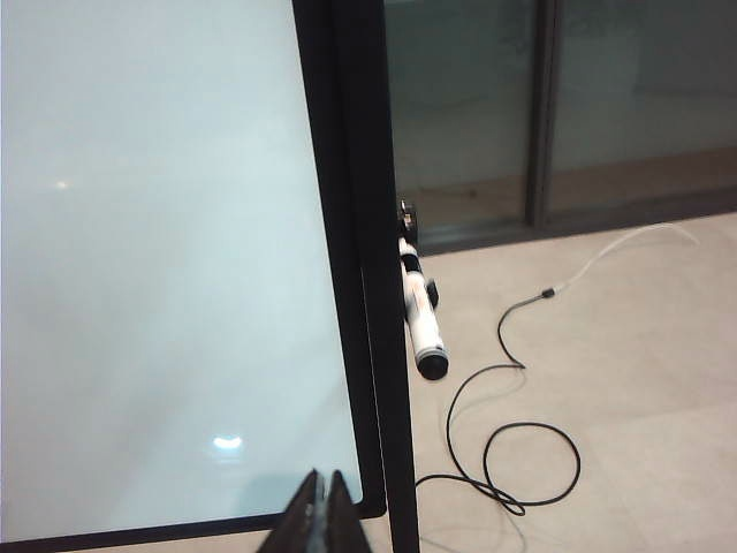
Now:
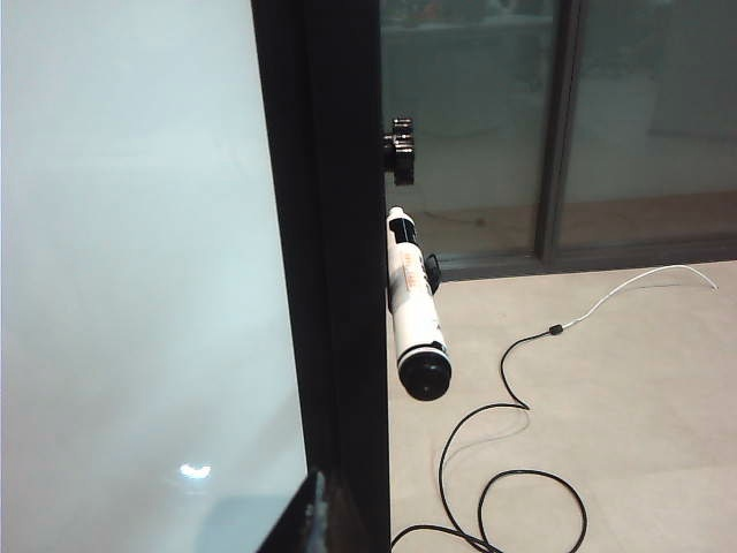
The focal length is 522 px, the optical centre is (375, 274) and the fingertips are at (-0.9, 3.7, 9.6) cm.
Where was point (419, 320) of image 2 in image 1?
[426, 331]
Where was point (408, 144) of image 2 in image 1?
[412, 220]
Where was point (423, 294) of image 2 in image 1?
[430, 312]
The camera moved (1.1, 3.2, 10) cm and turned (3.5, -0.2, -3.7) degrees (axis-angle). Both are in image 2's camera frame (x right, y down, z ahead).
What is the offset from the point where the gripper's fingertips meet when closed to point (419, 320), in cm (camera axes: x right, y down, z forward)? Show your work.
Match in image 1: (426, 331)
Lens distortion: small
Corrected for the turn = (426, 331) rotated by (-3.5, 0.2, 3.7) degrees = (423, 367)
Disparity in y = 367 - 320 = 47 px
Pixels from centre = 367 - 274 = 93 px
Depth = (focal length * move down - pixels from centre * move ahead) / disparity = (522 * 3.2 - 93 * 10) / 47 = (1670.4 - 930) / 47 = 740.4 / 47 = 15.8 cm
Right of the camera = (x - centre x) * depth / focal length = (419 - 375) * 15.8 / 522 = 1.3 cm
Down from the camera = (y - centre y) * depth / focal length = (320 - 274) * 15.8 / 522 = 1.4 cm
Offset = (right, down, depth) - fingertips = (1.3, 1.4, 15.8) - (-0.9, 3.7, 9.6) = (2.2, -2.3, 6.2) cm
Between the fingers? no
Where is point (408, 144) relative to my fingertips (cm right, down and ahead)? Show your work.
Match in image 1: (412, 220)
Lens distortion: small
Corrected for the turn = (412, 220) rotated by (-3.5, 0.2, 3.7) degrees = (416, 255)
Disparity in y = 255 - 144 = 111 px
Pixels from centre = 255 - 274 = -19 px
Depth = (focal length * move down - pixels from centre * move ahead) / disparity = (522 * 3.2 - (-19) * 10) / 111 = (1670.4 - (-190)) / 111 = 1860.4 / 111 = 16.8 cm
Right of the camera = (x - centre x) * depth / focal length = (408 - 375) * 16.8 / 522 = 1.1 cm
Down from the camera = (y - centre y) * depth / focal length = (144 - 274) * 16.8 / 522 = -4.2 cm
Offset = (right, down, depth) - fingertips = (1.1, -4.2, 16.8) - (-0.9, 3.7, 9.6) = (2.0, -7.9, 7.2) cm
Between the fingers? no
